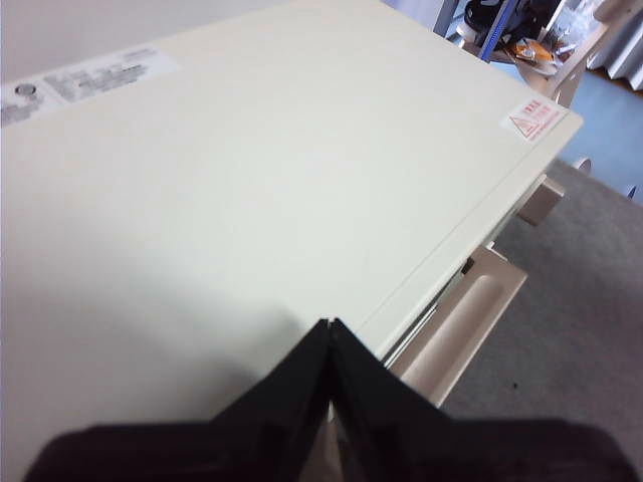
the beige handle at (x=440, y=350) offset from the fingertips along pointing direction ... 5 centimeters
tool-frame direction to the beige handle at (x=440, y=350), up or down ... down
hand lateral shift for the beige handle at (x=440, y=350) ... right: 4 centimeters
